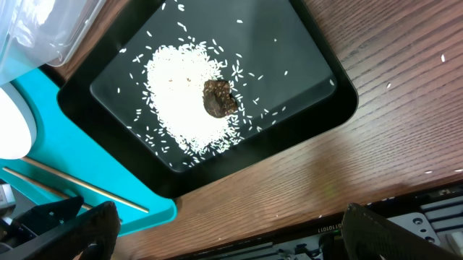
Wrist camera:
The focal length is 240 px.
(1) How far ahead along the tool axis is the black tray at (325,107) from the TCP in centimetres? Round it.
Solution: 15 centimetres
